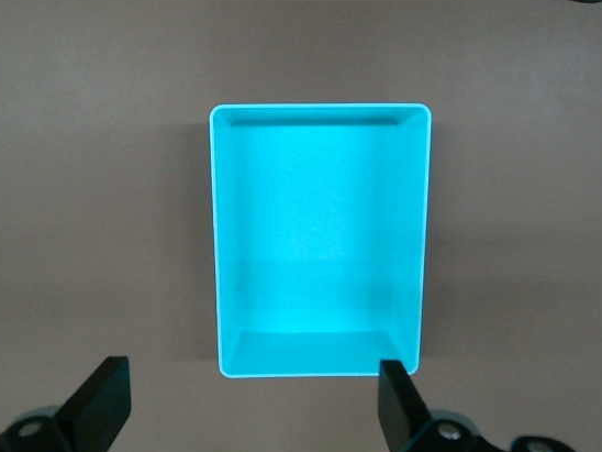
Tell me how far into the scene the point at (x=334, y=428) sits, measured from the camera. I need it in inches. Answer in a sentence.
The distance between the lens and the point at (x=334, y=428) is 25.2 inches.

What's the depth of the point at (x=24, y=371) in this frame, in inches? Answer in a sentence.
Relative to the camera, the point at (x=24, y=371) sits at a depth of 23.9 inches.

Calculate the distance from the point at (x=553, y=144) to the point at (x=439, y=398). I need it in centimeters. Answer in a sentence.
The direct distance between the point at (x=553, y=144) and the point at (x=439, y=398) works out to 39.1 centimeters.

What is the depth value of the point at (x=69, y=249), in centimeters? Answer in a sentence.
From the lens, the point at (x=69, y=249) is about 57.4 centimeters away.

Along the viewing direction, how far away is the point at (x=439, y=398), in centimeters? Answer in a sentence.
The camera sees the point at (x=439, y=398) at a depth of 63.7 centimeters.

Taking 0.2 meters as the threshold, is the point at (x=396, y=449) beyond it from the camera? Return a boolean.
false

